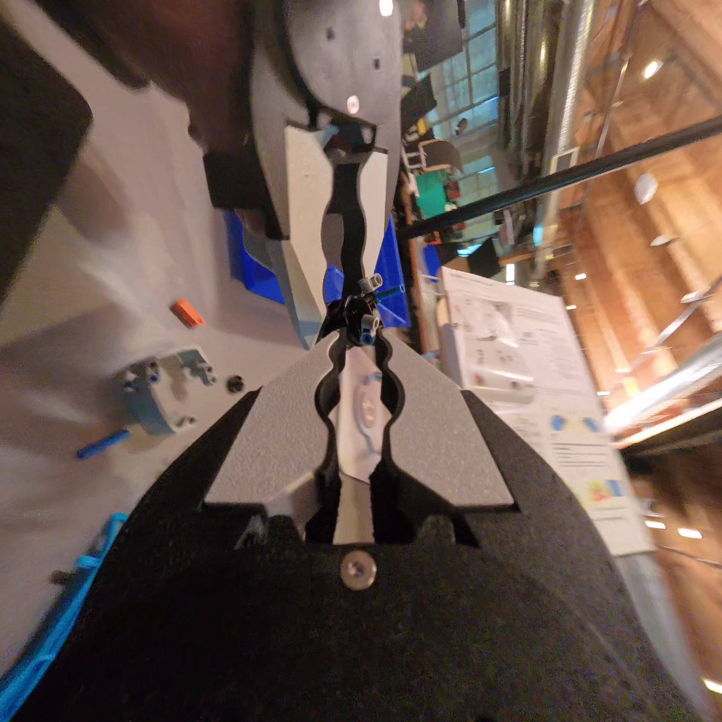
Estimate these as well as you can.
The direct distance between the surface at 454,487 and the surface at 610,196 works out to 21 feet.
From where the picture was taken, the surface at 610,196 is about 15 feet away.
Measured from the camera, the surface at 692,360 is 9 feet away.
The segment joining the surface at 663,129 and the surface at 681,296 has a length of 6 feet.
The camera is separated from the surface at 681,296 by 12 feet.
